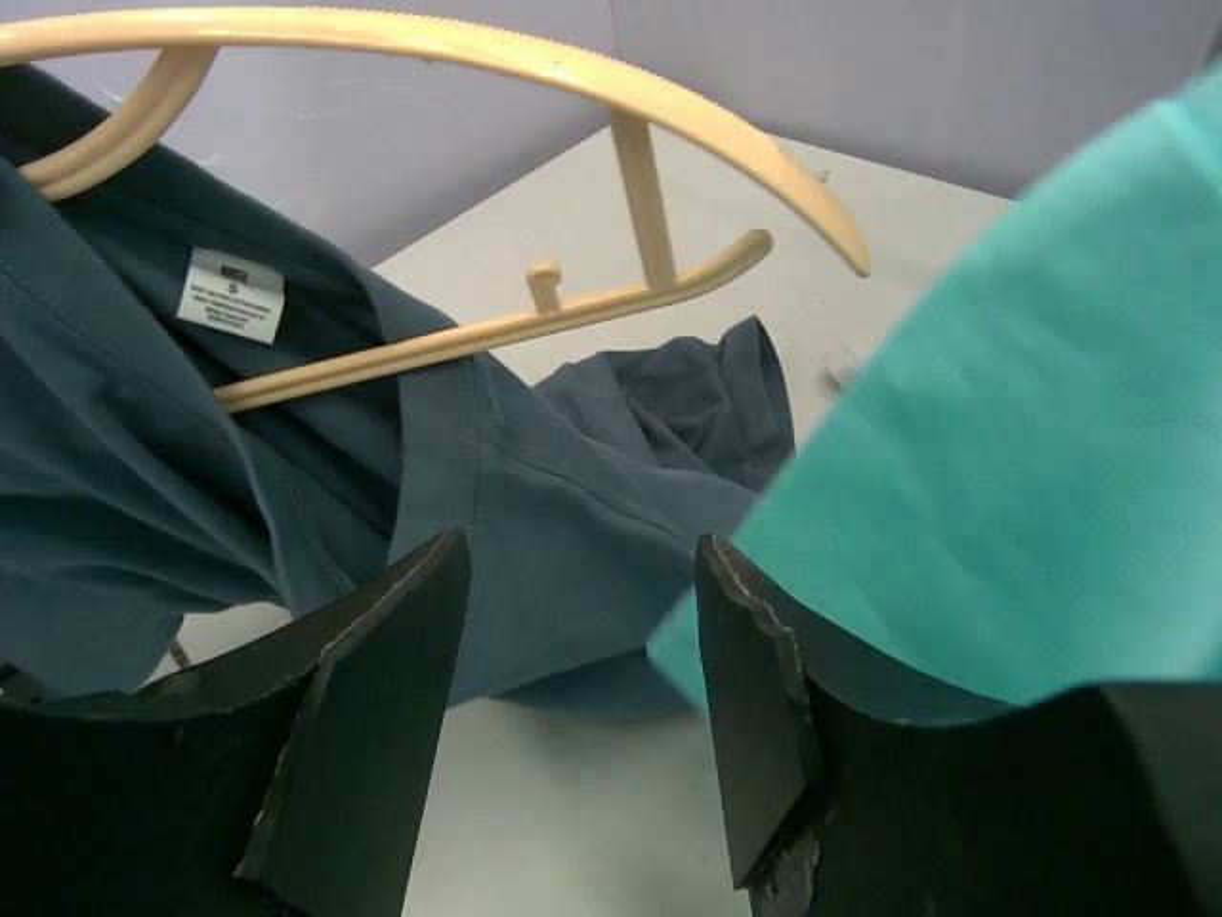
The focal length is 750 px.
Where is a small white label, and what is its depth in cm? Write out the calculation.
Pixel: (231, 295)
Opposite edges: (223, 331), (244, 259)
Apparent span = √((244 − 223)² + (331 − 259)²) = 75 px
Real span ≈ 2.1 cm
Distance from the camera = focal length × real span ÷ apparent span = 750 × 2.1 ÷ 75 = 21.0 cm
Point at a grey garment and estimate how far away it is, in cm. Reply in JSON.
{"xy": [155, 507], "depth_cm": 23.3}
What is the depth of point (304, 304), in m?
0.224
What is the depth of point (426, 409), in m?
0.231
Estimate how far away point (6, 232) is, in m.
0.181
